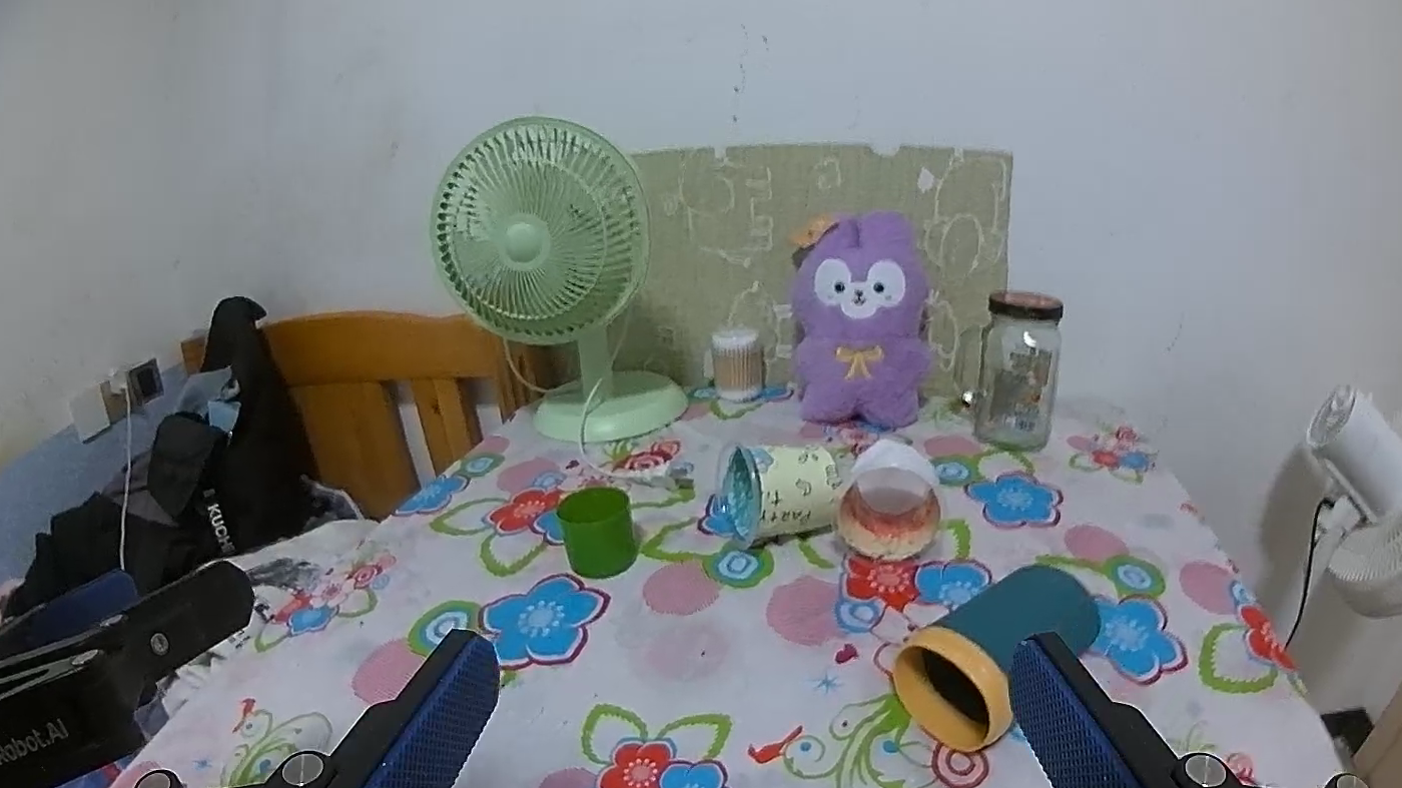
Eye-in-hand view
Width across the green cup, please. Answer in m. A rough figure will do. Format: JSON
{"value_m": 0.05}
what depth is the green cup at
Answer in m. A rough figure will do. Format: JSON
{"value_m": 0.40}
